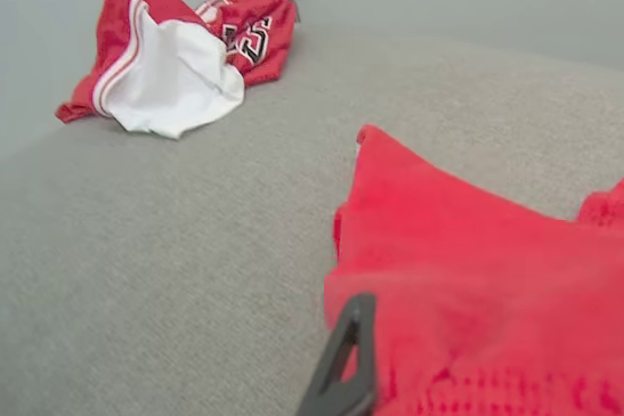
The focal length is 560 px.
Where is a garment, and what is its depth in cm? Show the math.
Location: (180, 56)
Opposite edges: (97, 50), (282, 69)
Size in pixels = sqrt((282 - 97)^2 + (69 - 50)^2) = 186 px
Real size: about 15.8 cm
Distance = focal length * real size / size in pixels = 560 * 15.8 / 186 = 47.6 cm
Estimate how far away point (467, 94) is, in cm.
42.3
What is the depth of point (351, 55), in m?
0.514
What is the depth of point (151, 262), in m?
0.344
